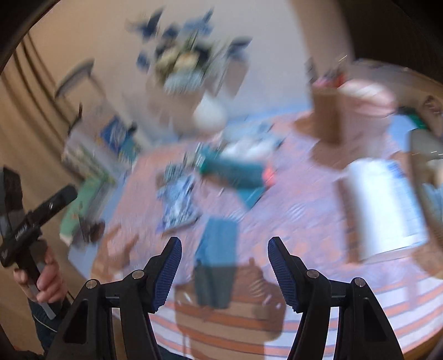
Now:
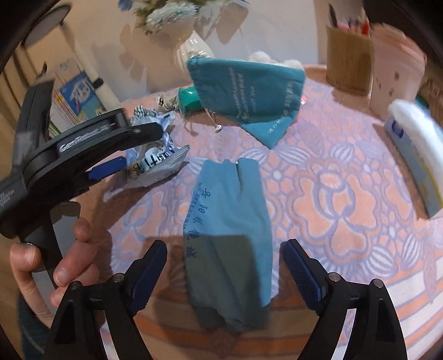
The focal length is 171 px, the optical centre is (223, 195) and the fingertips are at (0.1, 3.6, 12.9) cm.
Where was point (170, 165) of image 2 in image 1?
[190, 220]
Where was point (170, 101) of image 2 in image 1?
[191, 160]
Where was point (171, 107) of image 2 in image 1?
[193, 164]
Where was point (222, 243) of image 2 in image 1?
[215, 270]
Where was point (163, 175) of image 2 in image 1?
[186, 224]
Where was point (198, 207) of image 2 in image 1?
[203, 246]
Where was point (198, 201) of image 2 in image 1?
[203, 242]
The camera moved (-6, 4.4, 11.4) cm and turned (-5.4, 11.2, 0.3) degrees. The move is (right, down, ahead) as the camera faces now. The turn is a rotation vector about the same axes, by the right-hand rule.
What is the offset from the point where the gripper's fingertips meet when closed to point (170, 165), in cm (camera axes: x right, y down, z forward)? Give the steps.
Match in image 1: (190, 220)
Lens distortion: small
With the camera's turn undone = (190, 220) rotated by (5.4, -11.2, -0.3) degrees = (154, 205)
Parallax in y = 205 − 165 = 40 px
Pixels from centre = 205 − 195 = 10 px
Depth = (focal length × move down − pixels from centre × move ahead) / parallax = (171 × 4.4 − 10 × 11.4) / 40 = (752.4 − 114) / 40 = 638.4 / 40 = 16.0 cm
Right of the camera ≈ -5.2 cm
Down from the camera ≈ -2.9 cm
Offset = (right, down, depth) − fingertips = (-5.2, -2.9, 16.0) − (0.1, 3.6, 12.9) = (-5.3, -6.5, 3.1) cm
Between the fingers? no
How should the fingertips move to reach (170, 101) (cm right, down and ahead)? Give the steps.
Match in image 1: (191, 160)
Lens distortion: too large to triangulate
Depth ≈ 24.7 cm
Right of the camera ≈ -9.0 cm
Down from the camera ≈ -15.8 cm
Offset = (right, down, depth) − fingertips = (-9.0, -15.8, 24.7) − (0.1, 3.6, 12.9) = (-9.1, -19.4, 11.8) cm
Between the fingers? no
